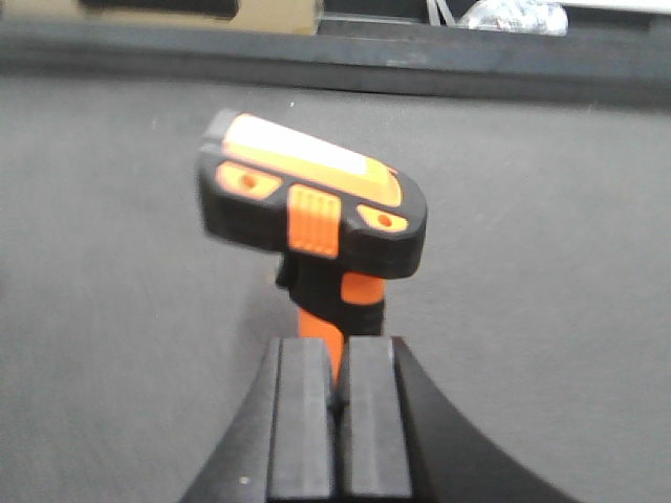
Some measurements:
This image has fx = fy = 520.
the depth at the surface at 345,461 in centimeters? Somewhere near 7.9 centimeters.
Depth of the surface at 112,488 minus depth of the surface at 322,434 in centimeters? The surface at 112,488 is farther by 19.6 centimeters.
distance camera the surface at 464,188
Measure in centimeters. 56.8 centimeters from the camera.
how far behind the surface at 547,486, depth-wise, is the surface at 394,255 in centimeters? By about 15.5 centimeters.
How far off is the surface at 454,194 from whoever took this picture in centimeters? The camera is 55.6 centimeters from the surface at 454,194.
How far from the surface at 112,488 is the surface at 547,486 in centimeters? Best guess: 27.7 centimeters.
